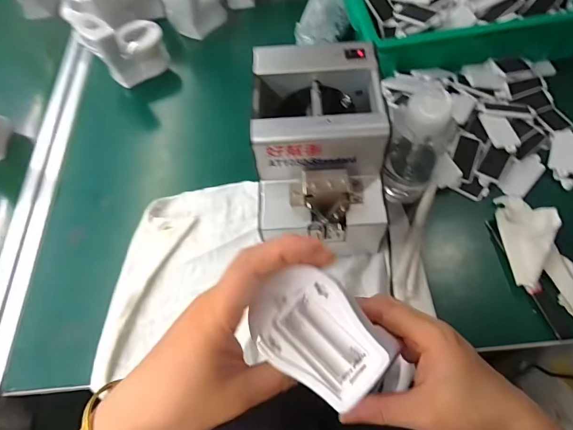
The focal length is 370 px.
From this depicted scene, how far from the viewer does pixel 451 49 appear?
1.633 ft

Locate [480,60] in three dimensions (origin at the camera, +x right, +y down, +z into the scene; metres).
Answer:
(0.274, -0.217, 0.515)

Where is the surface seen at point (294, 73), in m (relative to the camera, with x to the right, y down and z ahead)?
(0.008, -0.143, 0.378)

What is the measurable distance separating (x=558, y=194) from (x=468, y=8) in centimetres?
27.2

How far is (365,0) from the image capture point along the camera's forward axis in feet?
1.70

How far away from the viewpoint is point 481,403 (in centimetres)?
24.4

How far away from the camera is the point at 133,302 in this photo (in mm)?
406

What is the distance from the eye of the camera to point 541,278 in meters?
0.39

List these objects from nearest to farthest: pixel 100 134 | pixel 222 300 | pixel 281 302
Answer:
pixel 222 300 < pixel 281 302 < pixel 100 134

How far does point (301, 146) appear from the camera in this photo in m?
0.34

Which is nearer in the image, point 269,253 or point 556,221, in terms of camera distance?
point 269,253

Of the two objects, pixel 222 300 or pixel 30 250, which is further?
pixel 30 250

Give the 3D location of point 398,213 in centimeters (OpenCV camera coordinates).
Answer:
(13.3, -0.1, 43.7)

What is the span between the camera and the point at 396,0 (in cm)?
52.1

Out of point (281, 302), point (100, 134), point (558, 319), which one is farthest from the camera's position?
point (100, 134)

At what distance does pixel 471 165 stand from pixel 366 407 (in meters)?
0.32

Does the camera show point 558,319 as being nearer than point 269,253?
No

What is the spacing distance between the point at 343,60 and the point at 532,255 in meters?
0.28

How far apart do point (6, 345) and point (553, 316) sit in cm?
56.4

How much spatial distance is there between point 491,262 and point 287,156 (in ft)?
0.86

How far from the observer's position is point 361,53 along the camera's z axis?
369 mm

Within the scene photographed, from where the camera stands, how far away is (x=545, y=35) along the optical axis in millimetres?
486

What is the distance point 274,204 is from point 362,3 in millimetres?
338
